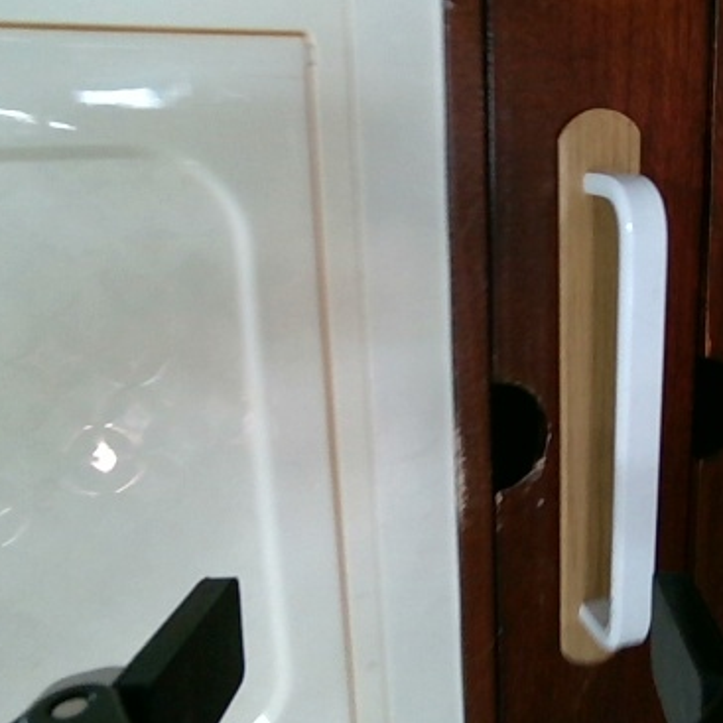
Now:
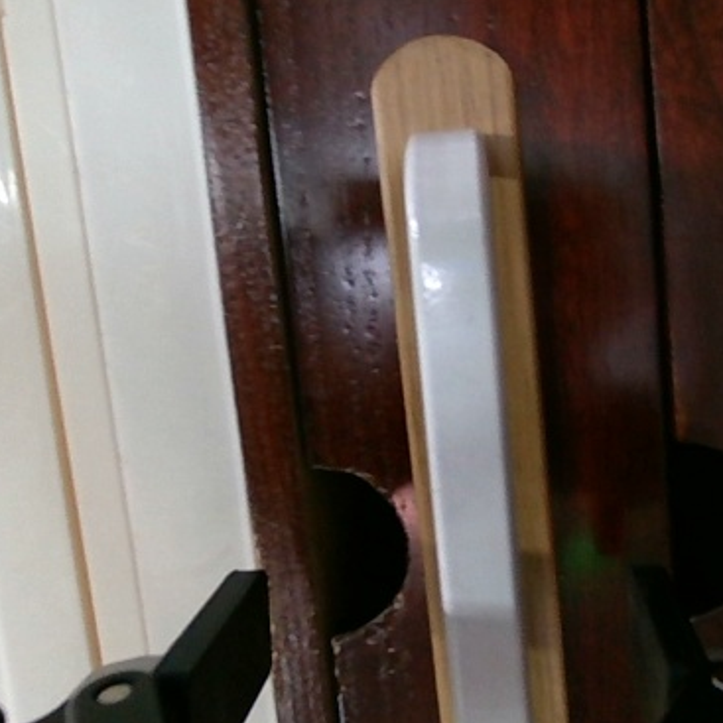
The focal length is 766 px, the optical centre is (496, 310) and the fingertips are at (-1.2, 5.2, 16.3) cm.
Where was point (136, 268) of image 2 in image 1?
[391, 249]
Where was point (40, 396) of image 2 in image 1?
[314, 339]
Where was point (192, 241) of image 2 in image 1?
[432, 232]
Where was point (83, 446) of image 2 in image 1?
[343, 374]
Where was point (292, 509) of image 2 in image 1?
[484, 411]
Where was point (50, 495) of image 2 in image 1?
[315, 409]
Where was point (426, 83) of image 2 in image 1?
[593, 138]
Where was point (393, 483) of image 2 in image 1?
[544, 391]
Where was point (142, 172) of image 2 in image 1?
[402, 183]
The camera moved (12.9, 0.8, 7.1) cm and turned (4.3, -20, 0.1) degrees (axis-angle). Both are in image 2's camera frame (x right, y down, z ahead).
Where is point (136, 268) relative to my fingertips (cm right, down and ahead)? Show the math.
Same point in image 1: (391, 249)
Lens distortion: small
With the camera's turn undone = (391, 249) rotated by (-4.3, 20, -0.1) degrees = (662, 307)
Disparity in x = 662 - 136 = 526 px
Pixels from centre = 662 - 496 = 166 px
Depth = (focal length * move right - pixels from centre * move ahead) / disparity = (766 * 12.9 - 166 * 7.1) / 526 = (9881.4 - 1178.6) / 526 = 8702.8 / 526 = 16.5 cm
Right of the camera = (x - centre x) * depth / focal length = (136 - 496) * 16.5 / 766 = -7.8 cm
Down from the camera = (y - centre y) * depth / focal length = (268 - 310) * 16.5 / 766 = -0.9 cm
Offset = (right, down, depth) - fingertips = (-7.8, -0.9, 16.5) - (-1.2, 5.2, 16.3) = (-6.6, -6.1, 0.2) cm
Would the fingertips close on that exact spot? no
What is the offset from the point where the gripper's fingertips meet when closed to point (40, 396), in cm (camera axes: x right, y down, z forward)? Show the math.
Same point in image 1: (314, 339)
Lens distortion: small
With the camera's turn undone = (314, 339) rotated by (-4.3, 20, -0.1) degrees = (585, 396)
Disparity in x = 585 - 40 = 545 px
Pixels from centre = 585 - 496 = 89 px
Depth = (focal length * move right - pixels from centre * move ahead) / disparity = (766 * 12.9 - 89 * 7.1) / 545 = (9881.4 - 631.9) / 545 = 9249.5 / 545 = 17.0 cm
Right of the camera = (x - centre x) * depth / focal length = (40 - 496) * 17.0 / 766 = -10.1 cm
Down from the camera = (y - centre y) * depth / focal length = (396 - 310) * 17.0 / 766 = 1.9 cm
Offset = (right, down, depth) - fingertips = (-10.1, 1.9, 17.0) - (-1.2, 5.2, 16.3) = (-8.9, -3.3, 0.7) cm
Would the fingertips close on that exact spot? no
